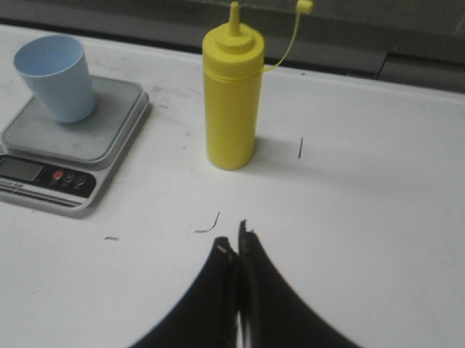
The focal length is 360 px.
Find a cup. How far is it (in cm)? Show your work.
Position in the image: (51, 64)
Opposite edges: (34, 95), (85, 60)
Span in the image = sqrt((85 - 34)^2 + (95 - 60)^2) = 62 px
Real span: about 7.1 cm
Depth = focal length * real span / span in the image = 360 * 7.1 / 62 = 41.2 cm
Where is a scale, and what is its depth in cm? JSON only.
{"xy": [59, 167], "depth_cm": 42.8}
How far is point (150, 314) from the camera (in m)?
0.350
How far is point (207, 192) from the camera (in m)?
0.441
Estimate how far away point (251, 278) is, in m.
0.085
